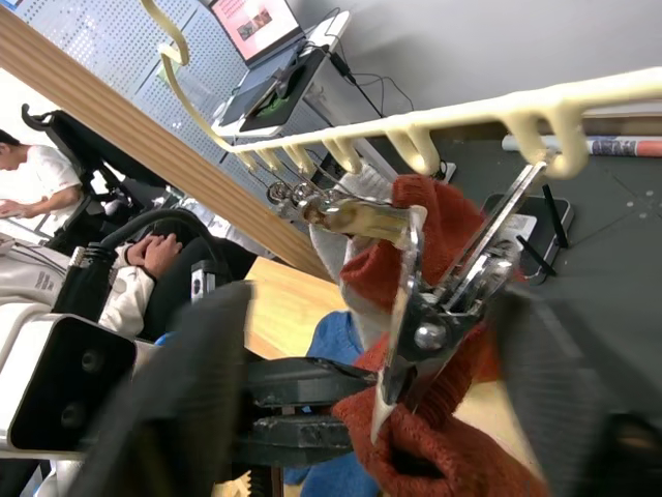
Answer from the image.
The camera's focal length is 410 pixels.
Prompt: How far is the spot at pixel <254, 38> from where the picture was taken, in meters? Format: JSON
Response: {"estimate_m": 1.324}

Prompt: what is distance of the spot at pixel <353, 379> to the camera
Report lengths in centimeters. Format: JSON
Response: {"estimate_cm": 12.5}

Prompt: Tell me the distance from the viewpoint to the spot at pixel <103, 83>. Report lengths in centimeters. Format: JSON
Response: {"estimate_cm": 41.8}

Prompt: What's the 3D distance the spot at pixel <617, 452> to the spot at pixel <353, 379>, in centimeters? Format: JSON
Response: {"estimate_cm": 7.4}

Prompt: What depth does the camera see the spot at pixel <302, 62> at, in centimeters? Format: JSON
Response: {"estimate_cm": 109.7}

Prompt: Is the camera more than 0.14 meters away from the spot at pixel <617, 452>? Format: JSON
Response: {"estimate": false}

